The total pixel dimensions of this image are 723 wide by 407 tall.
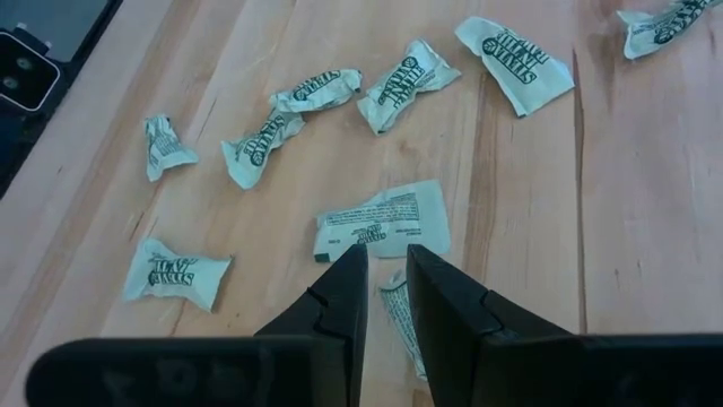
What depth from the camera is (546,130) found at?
16.9cm

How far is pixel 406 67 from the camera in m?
0.193

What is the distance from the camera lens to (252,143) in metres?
0.199

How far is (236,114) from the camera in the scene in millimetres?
230

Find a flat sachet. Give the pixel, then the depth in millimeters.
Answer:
(384, 222), 166 millimeters

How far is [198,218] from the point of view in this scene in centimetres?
20.3

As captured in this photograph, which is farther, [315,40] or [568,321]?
[315,40]

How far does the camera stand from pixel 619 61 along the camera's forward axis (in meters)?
0.174

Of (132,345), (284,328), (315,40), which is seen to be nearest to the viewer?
(132,345)

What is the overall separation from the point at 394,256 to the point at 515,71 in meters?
0.108

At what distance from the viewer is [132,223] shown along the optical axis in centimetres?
21.5

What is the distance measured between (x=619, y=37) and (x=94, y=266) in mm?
305

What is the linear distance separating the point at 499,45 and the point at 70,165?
0.937ft

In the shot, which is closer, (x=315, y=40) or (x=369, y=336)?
(x=369, y=336)

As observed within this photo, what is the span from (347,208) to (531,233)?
0.271 feet

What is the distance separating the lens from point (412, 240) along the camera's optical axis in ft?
0.530

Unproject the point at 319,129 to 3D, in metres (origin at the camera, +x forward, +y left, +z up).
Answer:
(0.207, 0.022, 0.040)

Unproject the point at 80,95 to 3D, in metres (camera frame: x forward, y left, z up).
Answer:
(0.287, 0.218, 0.083)
